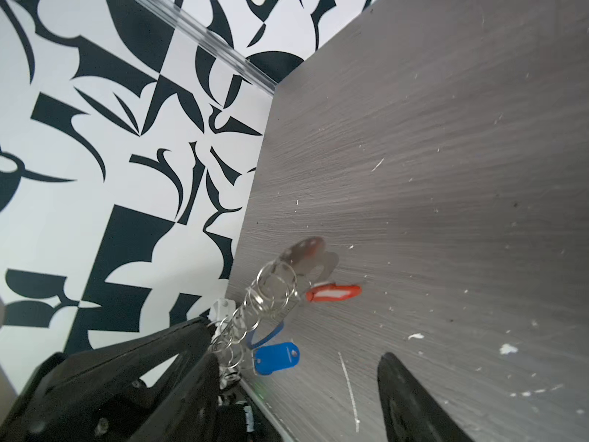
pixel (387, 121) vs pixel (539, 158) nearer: pixel (539, 158)
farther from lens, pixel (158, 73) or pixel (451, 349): pixel (158, 73)
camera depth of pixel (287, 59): 28 in
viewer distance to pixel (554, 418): 7 in
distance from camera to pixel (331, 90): 20 in
